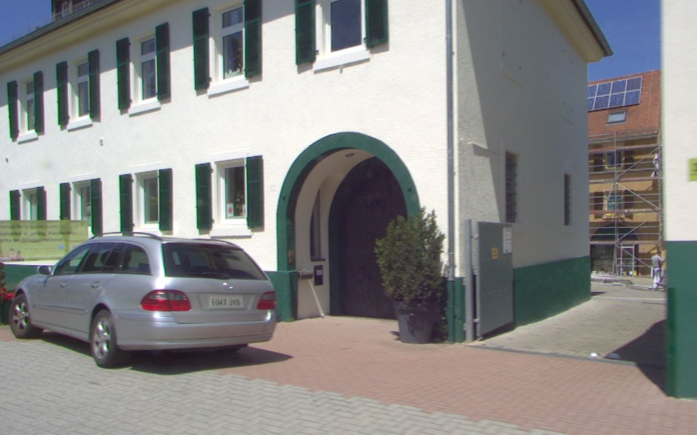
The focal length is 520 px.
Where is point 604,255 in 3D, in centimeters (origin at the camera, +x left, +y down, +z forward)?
(-1766, 254, 3535)

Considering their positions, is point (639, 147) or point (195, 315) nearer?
point (195, 315)

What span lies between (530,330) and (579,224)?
6765 millimetres

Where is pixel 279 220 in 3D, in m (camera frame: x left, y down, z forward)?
(1.50, 0.08, 11.57)

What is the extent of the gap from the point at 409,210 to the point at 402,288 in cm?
163

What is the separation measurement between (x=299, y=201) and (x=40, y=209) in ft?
35.6

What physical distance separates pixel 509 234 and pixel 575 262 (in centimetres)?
662

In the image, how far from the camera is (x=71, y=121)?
55.0ft

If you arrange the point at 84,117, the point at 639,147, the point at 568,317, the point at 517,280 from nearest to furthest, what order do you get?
the point at 517,280 → the point at 568,317 → the point at 84,117 → the point at 639,147

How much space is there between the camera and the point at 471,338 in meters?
9.08

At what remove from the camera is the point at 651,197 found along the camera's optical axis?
3366 centimetres

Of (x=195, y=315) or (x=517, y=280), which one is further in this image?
(x=517, y=280)

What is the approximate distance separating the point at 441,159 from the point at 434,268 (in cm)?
198

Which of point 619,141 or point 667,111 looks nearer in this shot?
point 667,111

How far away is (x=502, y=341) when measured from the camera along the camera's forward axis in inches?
368

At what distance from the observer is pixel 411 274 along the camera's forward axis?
8.52m

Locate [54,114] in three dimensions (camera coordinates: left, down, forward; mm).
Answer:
(9444, -3173, 17460)

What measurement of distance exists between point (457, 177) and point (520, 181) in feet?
11.2

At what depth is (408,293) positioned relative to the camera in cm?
854

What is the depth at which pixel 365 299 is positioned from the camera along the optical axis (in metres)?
12.5

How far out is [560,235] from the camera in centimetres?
1473

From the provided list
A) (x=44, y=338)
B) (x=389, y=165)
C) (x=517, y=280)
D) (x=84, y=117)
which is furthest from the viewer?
(x=84, y=117)

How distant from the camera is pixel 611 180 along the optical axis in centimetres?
3421
